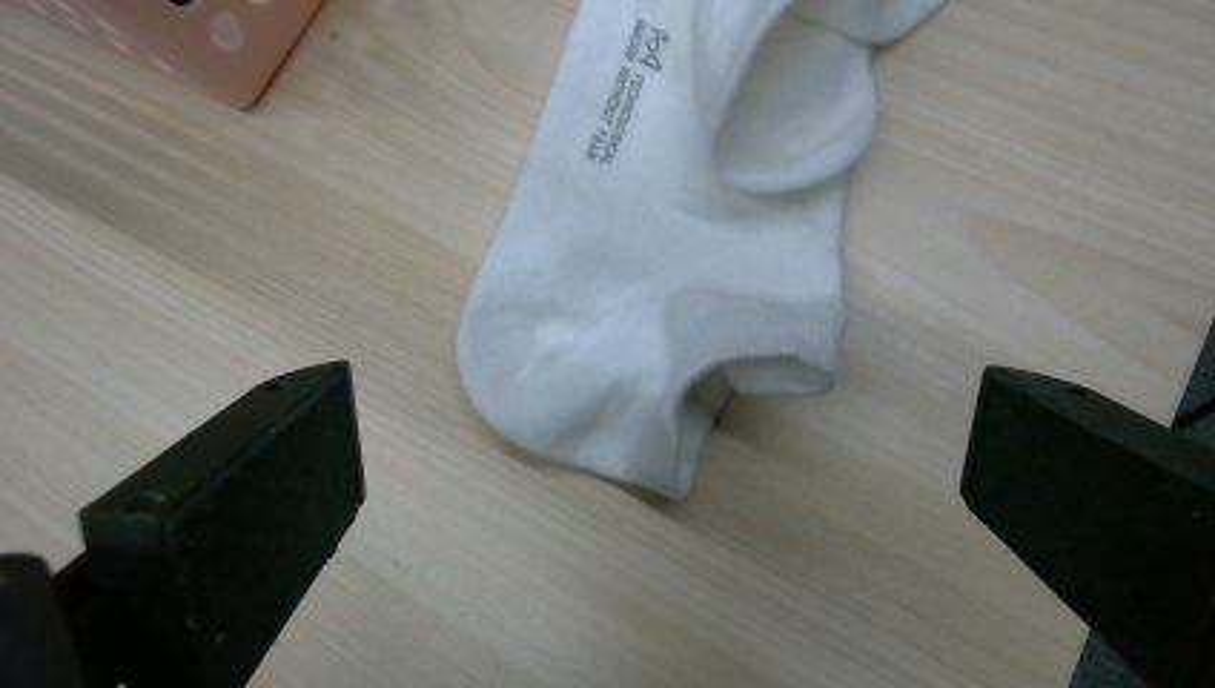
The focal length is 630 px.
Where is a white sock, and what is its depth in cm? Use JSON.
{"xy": [674, 273], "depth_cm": 15.9}
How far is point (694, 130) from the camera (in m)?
0.166
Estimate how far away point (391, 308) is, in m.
0.166
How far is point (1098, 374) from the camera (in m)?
0.144
